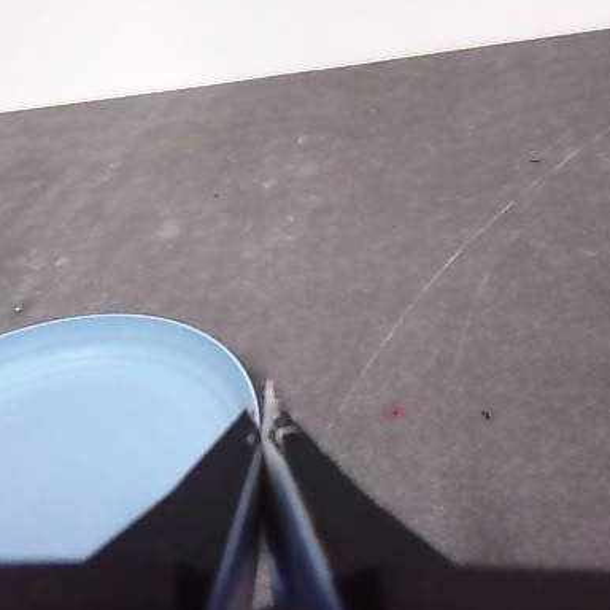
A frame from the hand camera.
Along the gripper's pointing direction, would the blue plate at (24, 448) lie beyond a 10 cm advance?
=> yes
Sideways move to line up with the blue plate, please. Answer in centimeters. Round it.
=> left 11 cm
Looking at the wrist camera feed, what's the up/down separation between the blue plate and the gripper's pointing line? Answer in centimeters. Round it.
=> down 11 cm
